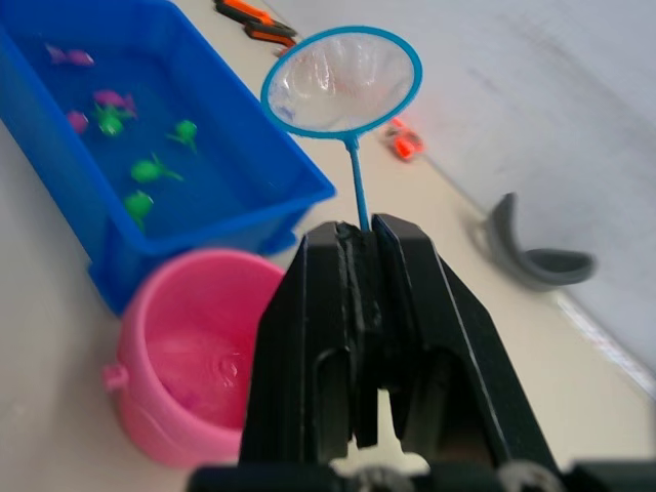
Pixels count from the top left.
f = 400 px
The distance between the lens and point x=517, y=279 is 58.9 centimeters.
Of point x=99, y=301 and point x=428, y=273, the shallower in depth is point x=428, y=273.
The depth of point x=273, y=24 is 65.5 centimeters.
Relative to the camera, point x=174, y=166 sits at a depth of 36.2 centimeters.
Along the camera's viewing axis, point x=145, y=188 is 33.0 centimeters out.
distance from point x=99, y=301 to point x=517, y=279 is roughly 53.8 centimeters
